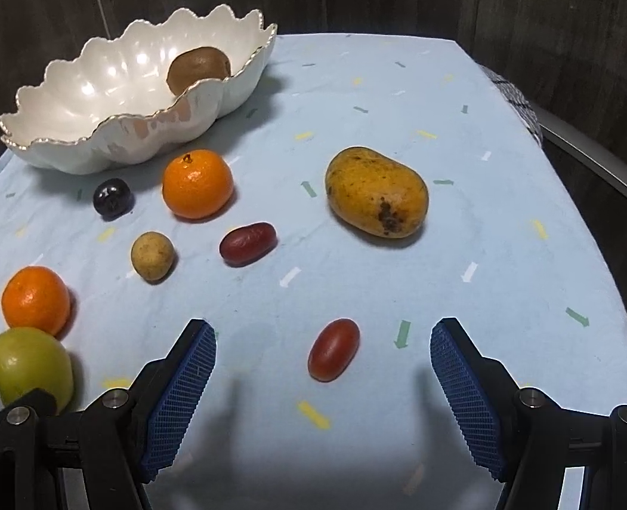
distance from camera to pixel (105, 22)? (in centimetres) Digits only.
45.8
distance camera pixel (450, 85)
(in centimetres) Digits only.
32.0
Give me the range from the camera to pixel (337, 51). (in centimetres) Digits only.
39.4
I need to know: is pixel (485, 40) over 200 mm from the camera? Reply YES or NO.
YES
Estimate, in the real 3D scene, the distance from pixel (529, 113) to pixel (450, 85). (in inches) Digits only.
3.4
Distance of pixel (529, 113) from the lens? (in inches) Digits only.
11.6
